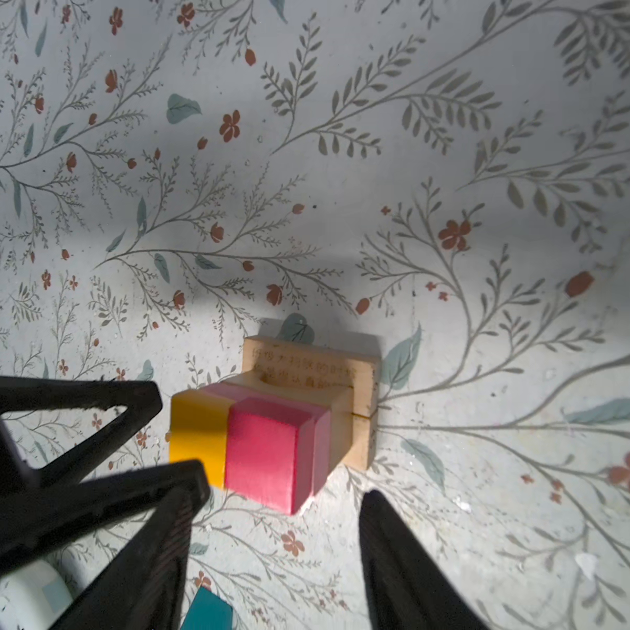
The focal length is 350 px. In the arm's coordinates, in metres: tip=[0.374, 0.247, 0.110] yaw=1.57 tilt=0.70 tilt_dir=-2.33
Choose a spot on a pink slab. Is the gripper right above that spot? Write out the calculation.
Pink slab: pixel (270, 431)
Where the gripper would land: (366, 419)
Error right in the image ≈ -0.016 m
Error up in the image ≈ 0.009 m, ignoring height (the point only appears below the landing spot because of the viewpoint)
Image right, in the arm's axes = (cos(yaw), sin(yaw)) = (cos(1.57), sin(1.57)) = (0.001, 1.000)
Image up, in the arm's axes = (-sin(yaw), cos(yaw)) = (-1.000, 0.001)
Move = error right * image right + error up * image up = -0.016 * (0.001, 1.000) + 0.009 * (-1.000, 0.001) = (-0.009, -0.016) m
Goal = tip + move = (0.374, 0.247) + (-0.009, -0.016) = (0.365, 0.231) m
Distance to move = sqrt((-0.009)^2 + (-0.016)^2) = 0.018 m
Lined up (within 0.02 m)? 0.018 < 0.02, so yes
